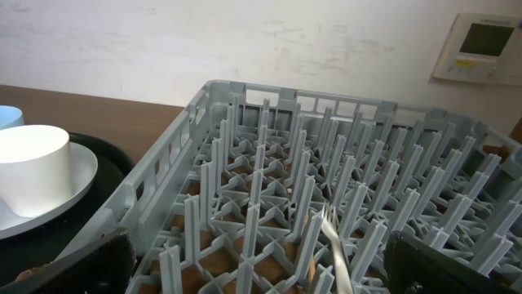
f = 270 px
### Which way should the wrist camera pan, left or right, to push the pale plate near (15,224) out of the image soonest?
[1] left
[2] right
2

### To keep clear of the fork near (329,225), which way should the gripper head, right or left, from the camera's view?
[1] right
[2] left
2

